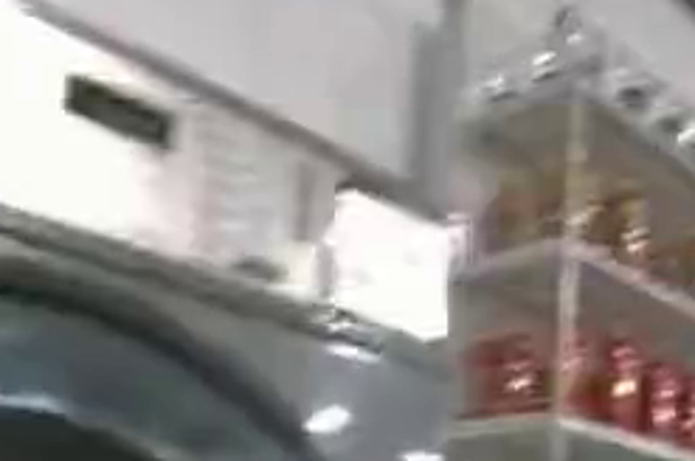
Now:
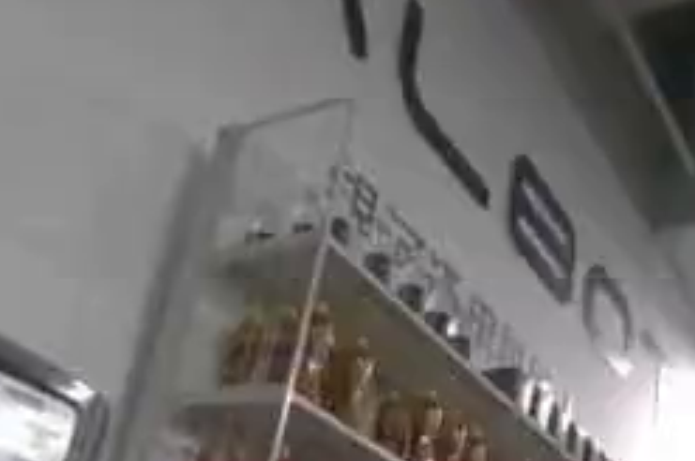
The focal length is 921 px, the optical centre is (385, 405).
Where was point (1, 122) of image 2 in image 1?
[245, 30]
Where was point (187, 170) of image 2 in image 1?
[414, 46]
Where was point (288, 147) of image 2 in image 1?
[513, 1]
